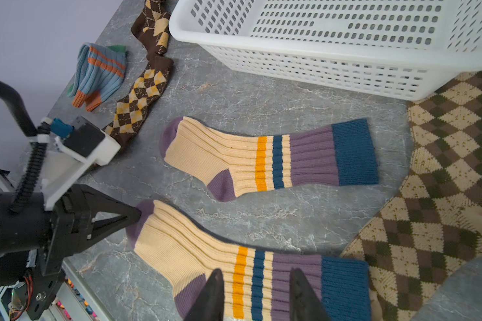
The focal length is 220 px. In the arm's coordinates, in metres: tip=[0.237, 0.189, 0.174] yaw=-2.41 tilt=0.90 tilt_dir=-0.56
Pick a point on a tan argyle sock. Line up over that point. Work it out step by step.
Tan argyle sock: at (440, 186)
Spot straight below the gripper: (305, 267)
Gap right in the image ~ 0.135 m
Gap up in the image ~ 0.070 m
Image right, in the arm's axes = (cos(yaw), sin(yaw)) = (cos(-2.41), sin(-2.41)) = (-0.744, -0.668)
Image up, in the arm's axes = (-sin(yaw), cos(yaw)) = (0.668, -0.744)
Move = gap right * image right + gap up * image up = 0.135 * (-0.744, -0.668) + 0.070 * (0.668, -0.744) = (-0.054, -0.142) m
Target = tip + move = (0.237, 0.189) + (-0.054, -0.142) = (0.183, 0.047) m
Length of the move = sqrt((-0.054)**2 + (-0.142)**2) = 0.152 m
Already lined up (within 0.02 m)? 0.152 >= 0.02, so no
